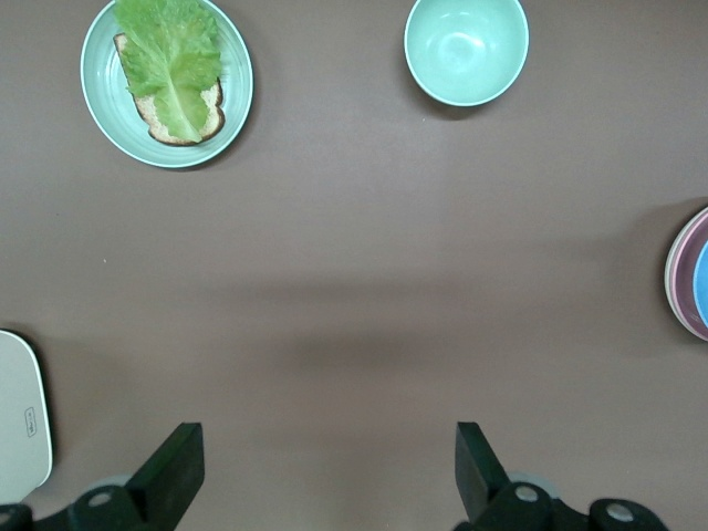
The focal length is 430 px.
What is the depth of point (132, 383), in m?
0.59
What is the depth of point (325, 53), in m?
0.51
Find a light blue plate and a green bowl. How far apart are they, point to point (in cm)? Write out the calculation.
Light blue plate: pixel (104, 82), depth ≈ 50.6 cm
Green bowl: pixel (466, 47), depth ≈ 49.6 cm
Gap across the image ≈ 43.0 cm
Depth gap = 50.6 − 49.6 = 1.0 cm
Straight-line distance = √(gap across the image² + depth gap²) = √(43.0² + 1.0²) = 43.0 cm
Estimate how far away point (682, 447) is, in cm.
59.7
